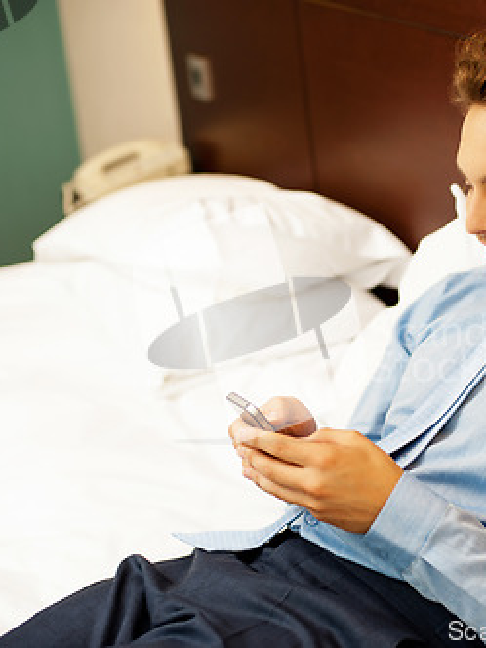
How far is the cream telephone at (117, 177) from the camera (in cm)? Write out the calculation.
Opposite edges: (61, 191), (186, 148)
True span across the line of sight: about 34.0 cm
Span in the image = sqrt((186 - 61)^2 + (191 - 148)^2) = 132 px
Focal length: about 1060 px
Distance = focal length * true span / span in the image = 1060 * 34.0 / 132 = 273.0 cm
